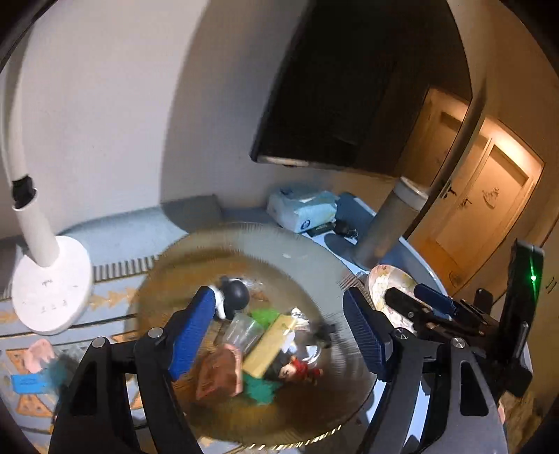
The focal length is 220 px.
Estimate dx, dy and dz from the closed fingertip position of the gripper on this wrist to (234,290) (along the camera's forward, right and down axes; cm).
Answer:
(11.6, -5.0, 3.3)

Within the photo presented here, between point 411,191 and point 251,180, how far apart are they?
0.299 meters

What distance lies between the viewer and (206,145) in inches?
11.81

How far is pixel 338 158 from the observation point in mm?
325

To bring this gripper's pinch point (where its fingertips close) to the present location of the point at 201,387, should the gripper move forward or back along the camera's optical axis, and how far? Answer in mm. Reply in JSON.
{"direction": "forward", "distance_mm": 20}

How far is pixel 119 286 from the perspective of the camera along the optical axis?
0.727ft

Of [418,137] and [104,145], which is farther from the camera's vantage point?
[418,137]

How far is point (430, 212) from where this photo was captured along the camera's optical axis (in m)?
1.452

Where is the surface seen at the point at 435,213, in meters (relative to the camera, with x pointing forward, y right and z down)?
(1.505, 1.384, -0.173)

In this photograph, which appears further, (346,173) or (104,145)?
(346,173)

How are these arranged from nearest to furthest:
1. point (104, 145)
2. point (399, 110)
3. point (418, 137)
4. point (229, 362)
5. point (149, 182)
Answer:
point (229, 362) < point (104, 145) < point (149, 182) < point (399, 110) < point (418, 137)

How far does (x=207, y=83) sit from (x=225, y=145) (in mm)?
111

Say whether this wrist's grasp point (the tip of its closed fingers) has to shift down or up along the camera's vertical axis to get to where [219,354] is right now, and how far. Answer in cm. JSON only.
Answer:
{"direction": "down", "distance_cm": 8.3}

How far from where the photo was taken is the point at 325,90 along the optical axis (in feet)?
0.730

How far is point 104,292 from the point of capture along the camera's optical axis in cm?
20.4

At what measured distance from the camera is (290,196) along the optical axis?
42.3 centimetres

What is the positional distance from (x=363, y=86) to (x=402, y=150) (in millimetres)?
263

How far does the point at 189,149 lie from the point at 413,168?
24.30 inches

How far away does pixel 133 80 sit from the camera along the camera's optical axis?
168 millimetres

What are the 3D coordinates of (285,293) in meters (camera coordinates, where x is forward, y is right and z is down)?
(0.312, 0.012, 0.090)

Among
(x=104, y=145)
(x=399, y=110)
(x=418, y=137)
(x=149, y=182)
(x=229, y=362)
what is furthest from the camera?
(x=418, y=137)

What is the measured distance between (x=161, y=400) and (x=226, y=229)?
238mm

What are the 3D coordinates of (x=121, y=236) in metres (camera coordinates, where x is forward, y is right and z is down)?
(0.273, -0.245, 0.006)

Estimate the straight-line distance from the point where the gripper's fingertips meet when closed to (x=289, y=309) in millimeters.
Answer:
179

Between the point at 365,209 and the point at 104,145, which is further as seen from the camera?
the point at 365,209

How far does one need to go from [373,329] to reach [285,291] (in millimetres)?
242

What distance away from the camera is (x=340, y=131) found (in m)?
0.287
